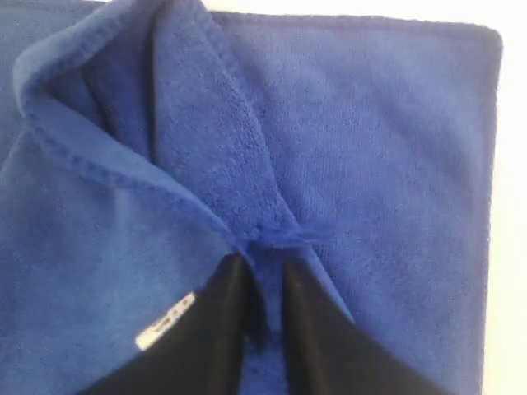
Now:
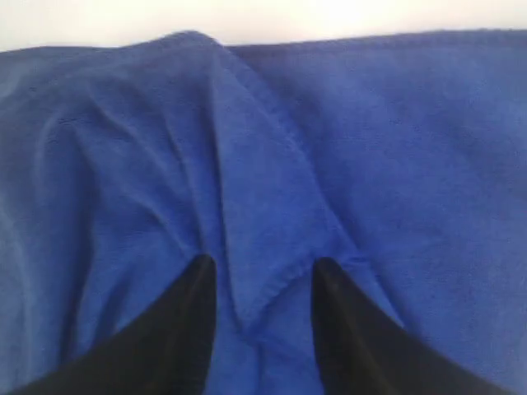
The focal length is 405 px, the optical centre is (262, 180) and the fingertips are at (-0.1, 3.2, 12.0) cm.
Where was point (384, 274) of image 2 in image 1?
[323, 248]
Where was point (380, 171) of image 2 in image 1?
[321, 145]
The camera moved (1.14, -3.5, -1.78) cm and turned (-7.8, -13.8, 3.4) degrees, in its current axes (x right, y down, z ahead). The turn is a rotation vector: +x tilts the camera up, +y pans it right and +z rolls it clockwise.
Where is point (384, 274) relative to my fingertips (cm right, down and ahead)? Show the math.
In image 1: (323, 248)
Lens distortion: small
Without the rotation = (323, 248) rotated by (7.8, 13.8, -3.4) degrees = (430, 188)
Disparity in y = 188 - 274 = -86 px
Pixels from centre = 188 - 180 = 8 px
Depth = (focal length * move down - pixels from centre * move ahead) / disparity = (405 * (-3.5) - 8 * (-1.78)) / (-86) = (-1417.5 - (-14.24)) / (-86) = -1403.26 / (-86) = 16.3 cm
Right of the camera = (x - centre x) * depth / focal length = (384 - 262) * 16.3 / 405 = 4.9 cm
Down from the camera = (y - centre y) * depth / focal length = (274 - 180) * 16.3 / 405 = 3.8 cm
Offset = (right, down, depth) - fingertips = (4.9, 3.8, 16.3) - (-0.1, 3.2, 12.0) = (5.0, 0.6, 4.3) cm
Between the fingers? no
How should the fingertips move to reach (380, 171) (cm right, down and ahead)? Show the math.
In image 1: (321, 145)
Lens distortion: small
Without the rotation = (321, 145) rotated by (7.8, 13.8, -3.4) degrees = (425, 77)
Disparity in y = 77 - 171 = -94 px
Pixels from centre = 77 - 180 = -103 px
Depth = (focal length * move down - pixels from centre * move ahead) / disparity = (405 * (-3.5) - (-103) * (-1.78)) / (-94) = (-1417.5 - 183.34) / (-94) = -1600.84 / (-94) = 17.0 cm
Right of the camera = (x - centre x) * depth / focal length = (380 - 262) * 17.0 / 405 = 5.0 cm
Down from the camera = (y - centre y) * depth / focal length = (171 - 180) * 17.0 / 405 = -0.4 cm
Offset = (right, down, depth) - fingertips = (5.0, -0.4, 17.0) - (-0.1, 3.2, 12.0) = (5.1, -3.6, 5.0) cm
Between the fingers? no
